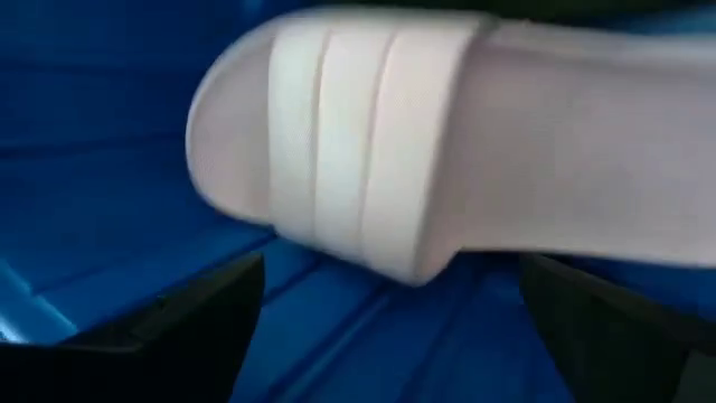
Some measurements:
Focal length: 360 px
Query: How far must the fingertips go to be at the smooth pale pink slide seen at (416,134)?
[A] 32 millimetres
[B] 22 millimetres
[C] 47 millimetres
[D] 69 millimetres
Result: C
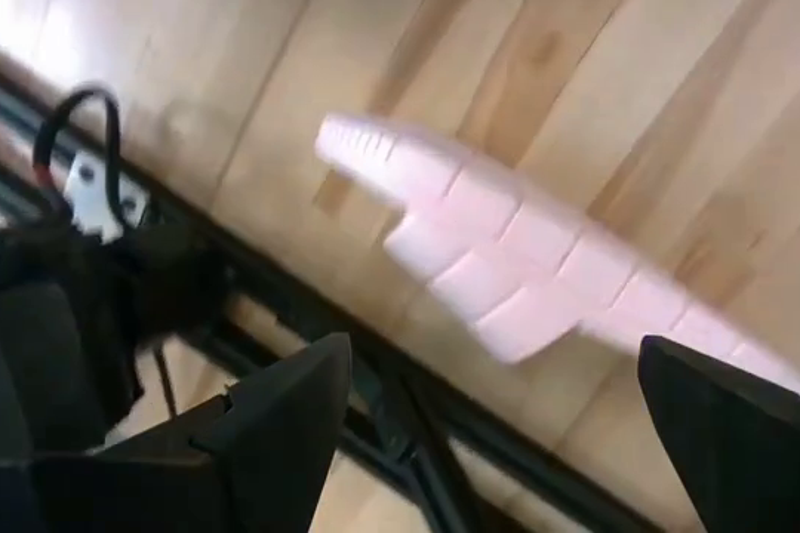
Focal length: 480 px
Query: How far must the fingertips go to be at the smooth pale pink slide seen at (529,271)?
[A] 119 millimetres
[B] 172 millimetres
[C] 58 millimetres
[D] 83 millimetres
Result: D
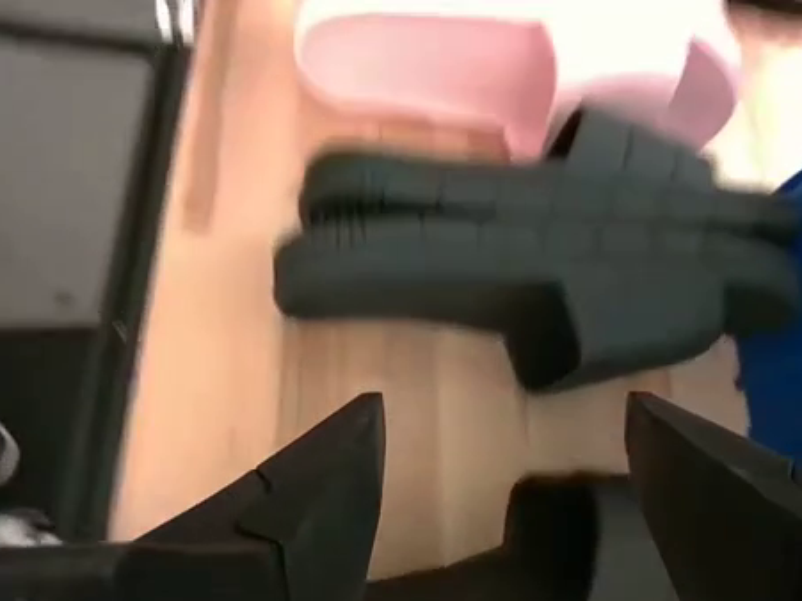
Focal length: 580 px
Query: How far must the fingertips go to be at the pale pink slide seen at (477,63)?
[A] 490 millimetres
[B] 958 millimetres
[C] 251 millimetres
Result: C
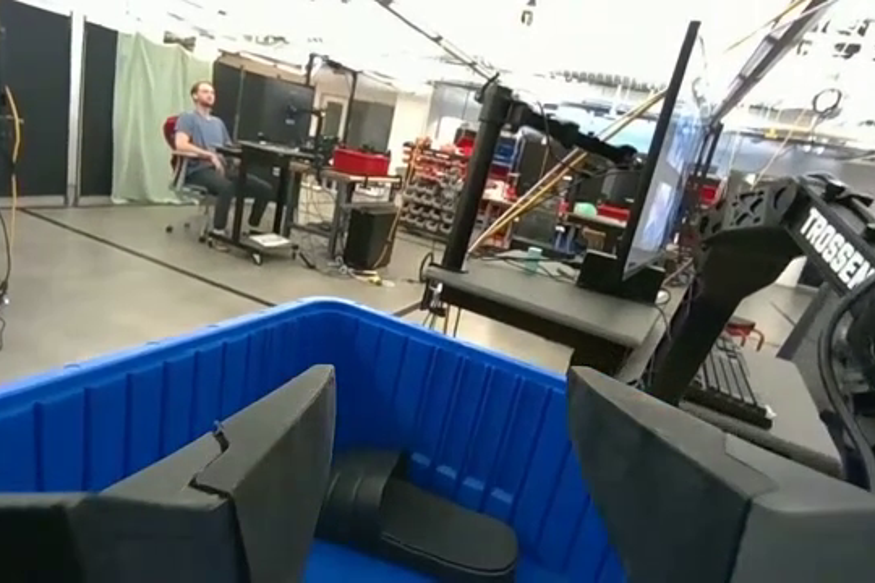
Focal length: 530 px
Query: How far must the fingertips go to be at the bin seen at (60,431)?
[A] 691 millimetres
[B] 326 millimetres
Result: B
